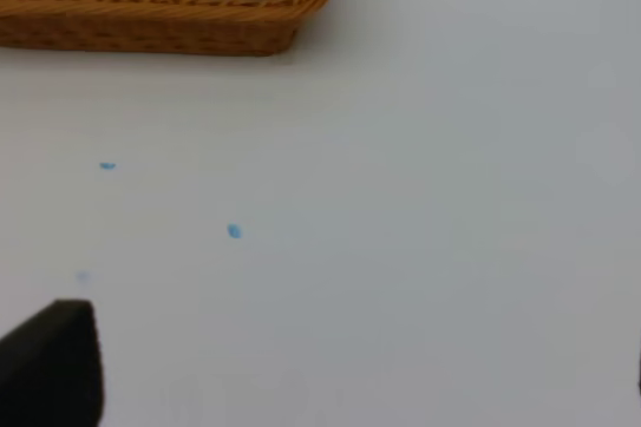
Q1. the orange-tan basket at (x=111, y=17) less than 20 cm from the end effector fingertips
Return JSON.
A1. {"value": false}

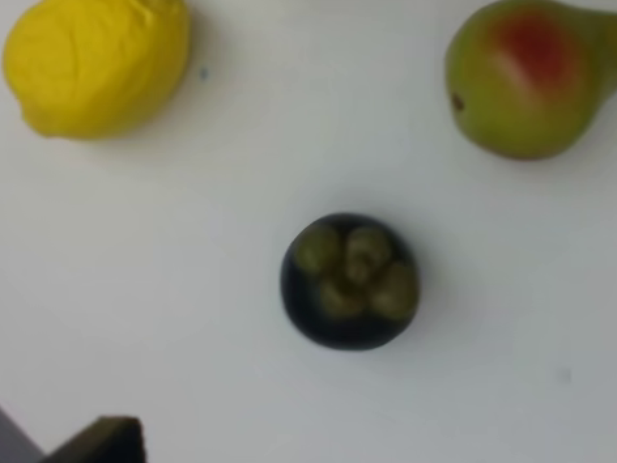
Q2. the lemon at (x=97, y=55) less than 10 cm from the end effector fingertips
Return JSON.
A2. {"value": false}

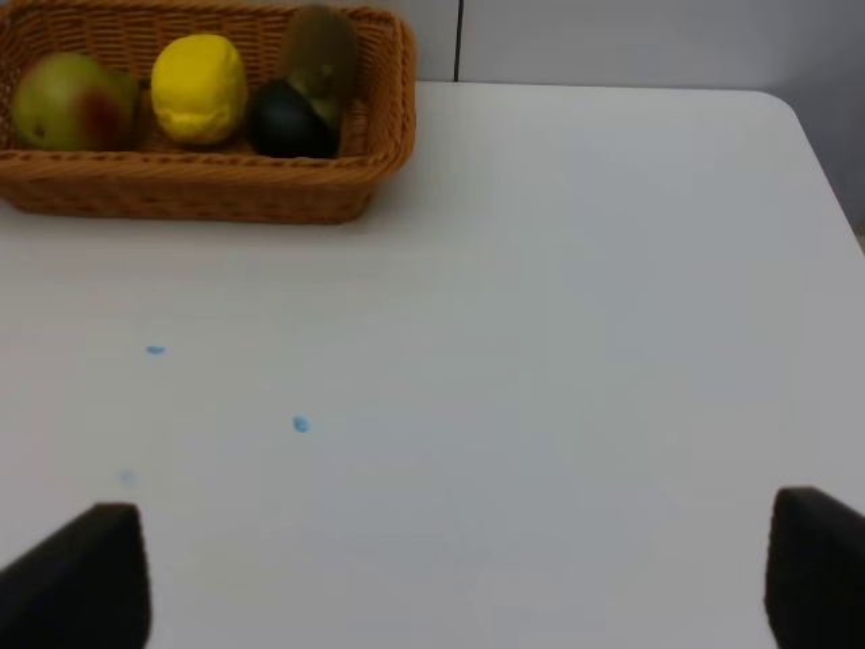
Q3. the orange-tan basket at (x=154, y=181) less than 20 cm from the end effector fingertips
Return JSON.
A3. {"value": false}

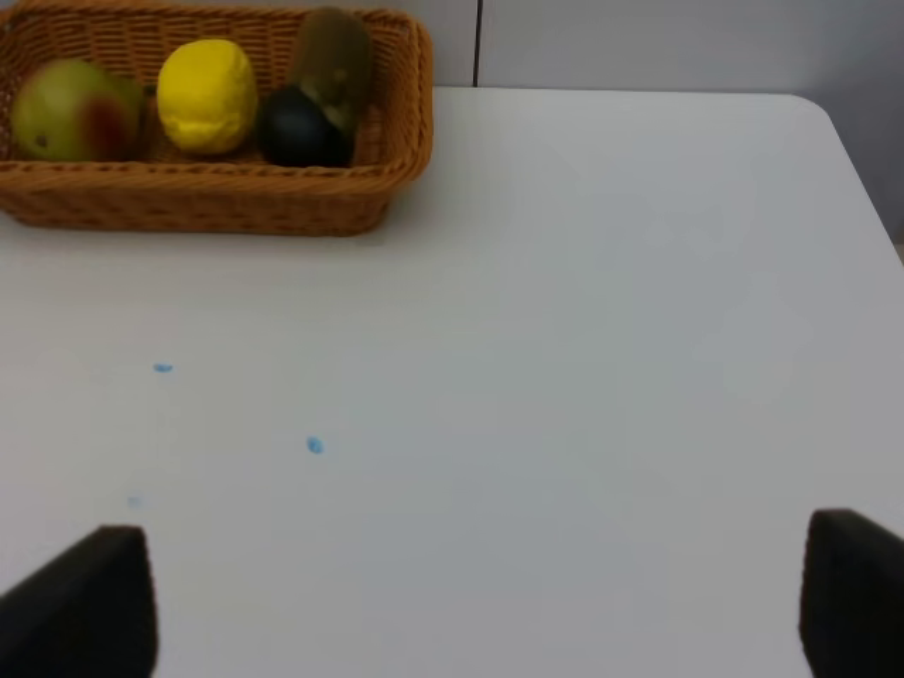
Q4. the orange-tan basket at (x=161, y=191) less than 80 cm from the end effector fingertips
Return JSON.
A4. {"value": true}

